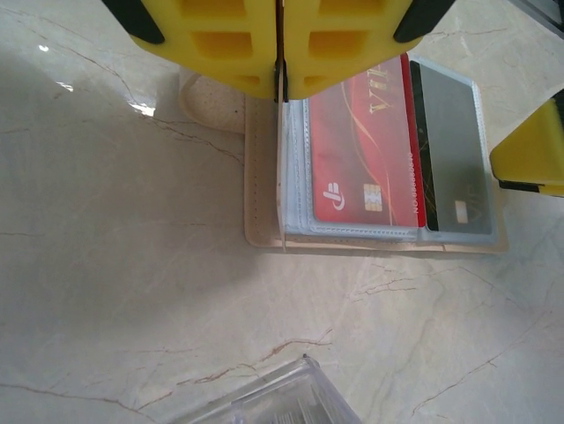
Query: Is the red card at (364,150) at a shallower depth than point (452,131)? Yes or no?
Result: yes
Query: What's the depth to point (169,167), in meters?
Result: 0.112 meters
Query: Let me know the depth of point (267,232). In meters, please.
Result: 0.124 meters
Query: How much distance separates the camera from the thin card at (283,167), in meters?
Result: 0.126 meters
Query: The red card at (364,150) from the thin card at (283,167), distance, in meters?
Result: 0.039 meters
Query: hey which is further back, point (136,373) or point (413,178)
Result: point (413,178)
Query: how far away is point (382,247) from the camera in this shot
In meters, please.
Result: 0.153 meters
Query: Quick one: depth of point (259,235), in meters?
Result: 0.123 meters
